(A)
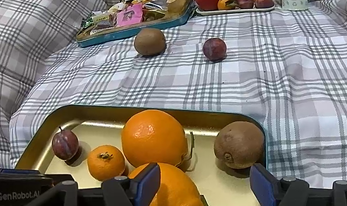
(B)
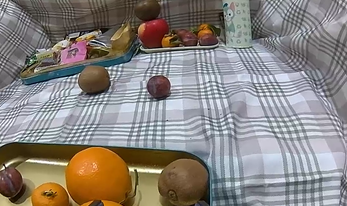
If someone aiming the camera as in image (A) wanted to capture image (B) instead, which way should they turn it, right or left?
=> Right.
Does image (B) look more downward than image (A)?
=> No.
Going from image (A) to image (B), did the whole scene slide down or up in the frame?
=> Down.
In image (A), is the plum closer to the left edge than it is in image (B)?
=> No.
